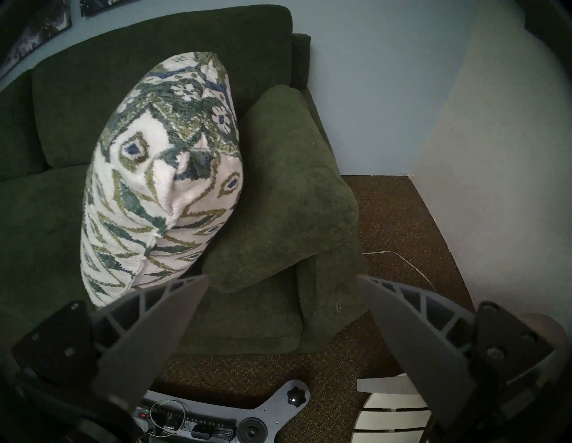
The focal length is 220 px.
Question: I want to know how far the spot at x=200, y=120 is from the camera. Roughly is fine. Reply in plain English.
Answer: The spot at x=200, y=120 sits 23 centimeters from the camera.

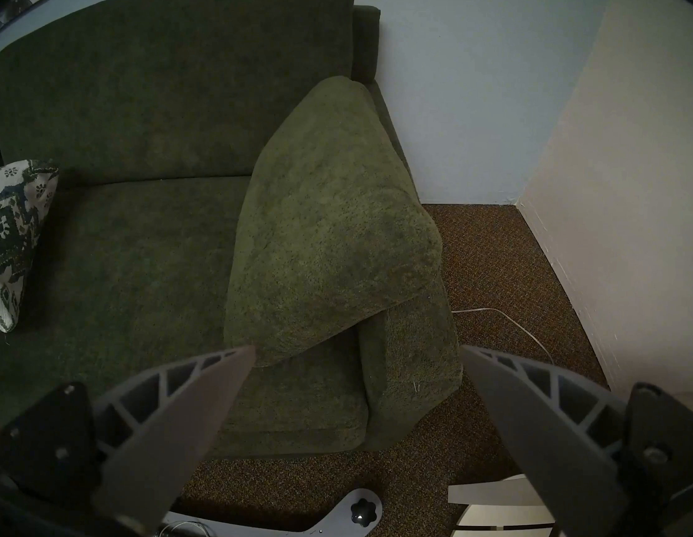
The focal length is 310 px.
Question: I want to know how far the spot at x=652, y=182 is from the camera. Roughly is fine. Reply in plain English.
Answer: The spot at x=652, y=182 sits 74 centimeters from the camera.

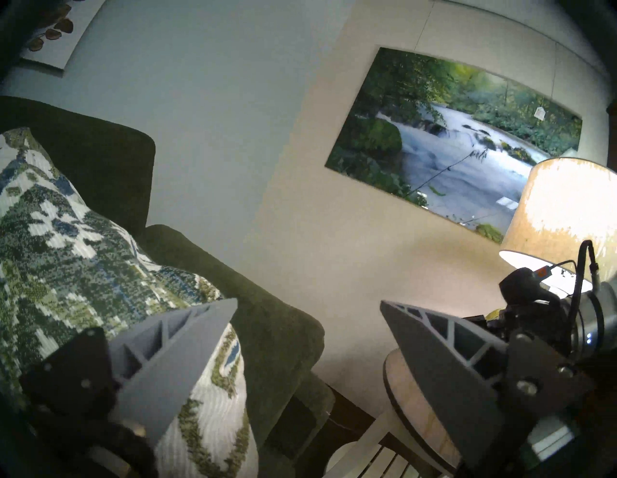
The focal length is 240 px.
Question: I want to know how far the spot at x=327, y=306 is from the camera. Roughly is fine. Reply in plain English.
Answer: The spot at x=327, y=306 sits 137 centimeters from the camera.

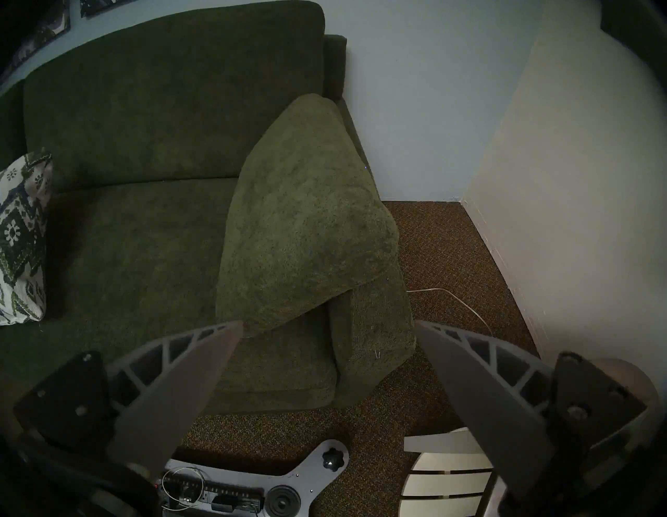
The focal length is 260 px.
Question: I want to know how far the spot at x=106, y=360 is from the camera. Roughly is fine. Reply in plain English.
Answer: The spot at x=106, y=360 sits 38 centimeters from the camera.

